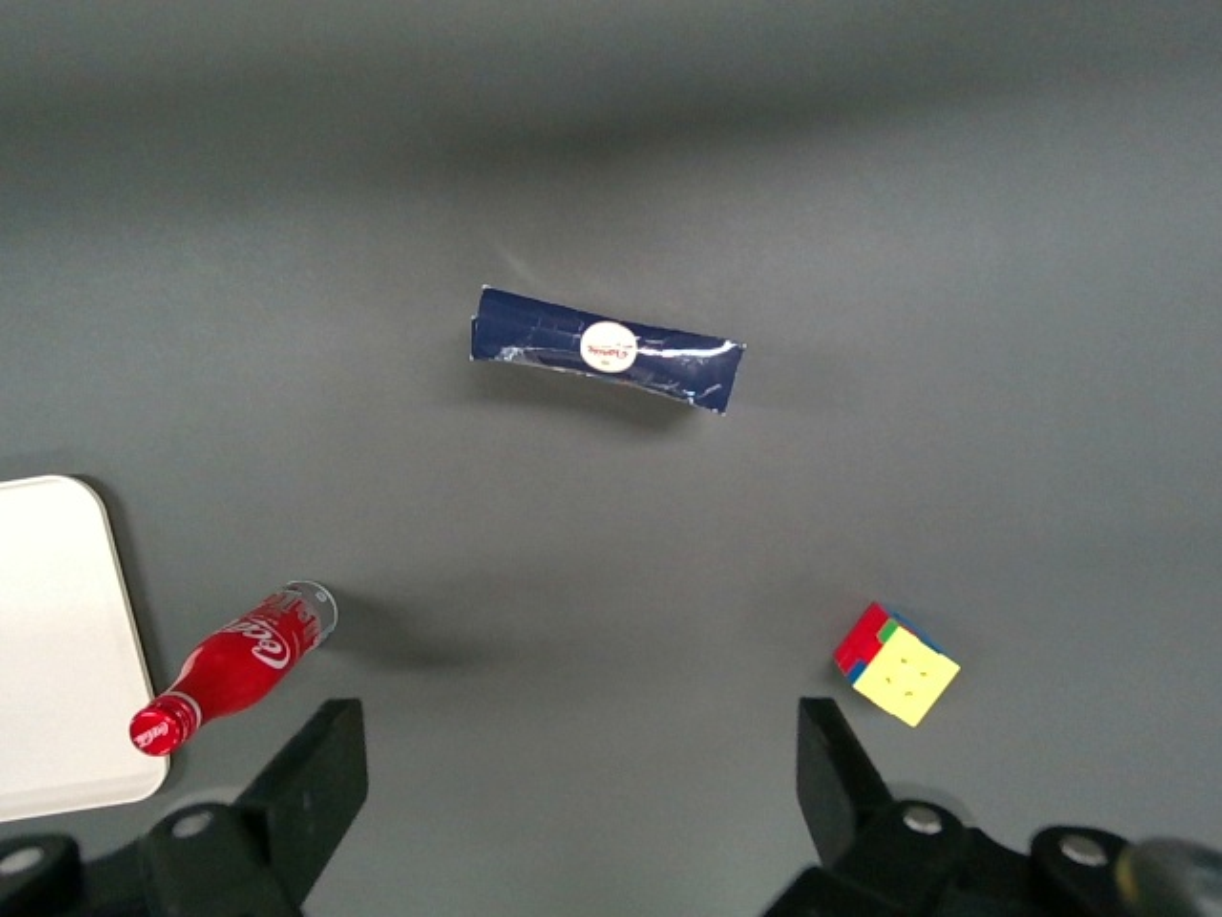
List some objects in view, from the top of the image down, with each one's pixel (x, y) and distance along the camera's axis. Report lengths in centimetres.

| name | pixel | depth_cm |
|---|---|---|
| colorful puzzle cube | [884, 658] | 52.6 |
| red coca-cola bottle | [237, 665] | 45.2 |
| white tray | [73, 671] | 57.8 |

